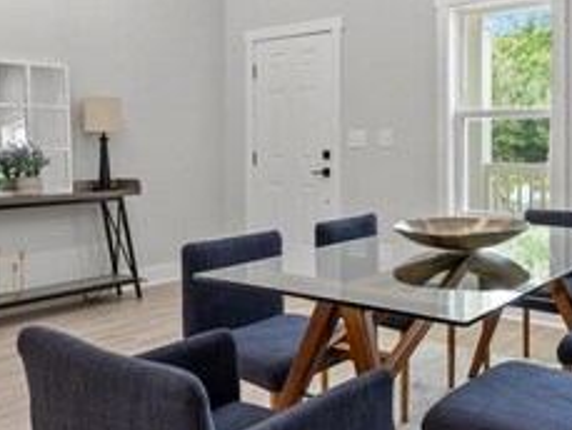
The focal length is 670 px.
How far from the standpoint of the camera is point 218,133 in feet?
20.3

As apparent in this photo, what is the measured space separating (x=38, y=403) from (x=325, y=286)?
745mm

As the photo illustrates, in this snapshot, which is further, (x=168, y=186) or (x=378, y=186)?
(x=168, y=186)

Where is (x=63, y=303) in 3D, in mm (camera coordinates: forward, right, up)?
(5215, -1463, -572)

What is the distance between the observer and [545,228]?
8.80 ft

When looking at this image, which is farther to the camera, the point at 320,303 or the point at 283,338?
the point at 283,338

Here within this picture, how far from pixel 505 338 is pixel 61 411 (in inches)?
115

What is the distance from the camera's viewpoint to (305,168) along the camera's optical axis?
5501 millimetres

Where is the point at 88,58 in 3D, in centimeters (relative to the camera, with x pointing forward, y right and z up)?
(532, -141, 120)

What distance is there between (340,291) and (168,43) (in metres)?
4.38

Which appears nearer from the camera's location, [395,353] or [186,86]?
[395,353]

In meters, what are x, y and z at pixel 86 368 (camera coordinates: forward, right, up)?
(1.31, -0.33, -0.26)

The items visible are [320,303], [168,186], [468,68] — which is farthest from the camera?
[168,186]

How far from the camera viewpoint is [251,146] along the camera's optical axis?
5965 mm

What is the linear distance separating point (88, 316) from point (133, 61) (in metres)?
1.99

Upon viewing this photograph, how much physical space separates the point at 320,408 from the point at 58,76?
437 centimetres

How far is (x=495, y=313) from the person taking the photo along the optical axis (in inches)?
63.6

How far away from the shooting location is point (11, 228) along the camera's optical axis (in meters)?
5.08

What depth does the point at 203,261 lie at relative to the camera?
94.9 inches

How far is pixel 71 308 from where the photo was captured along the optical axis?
5120mm

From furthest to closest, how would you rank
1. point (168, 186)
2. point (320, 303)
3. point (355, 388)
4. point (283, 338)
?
point (168, 186) → point (283, 338) → point (320, 303) → point (355, 388)

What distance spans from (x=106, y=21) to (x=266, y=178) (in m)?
1.75

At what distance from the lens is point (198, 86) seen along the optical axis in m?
6.00
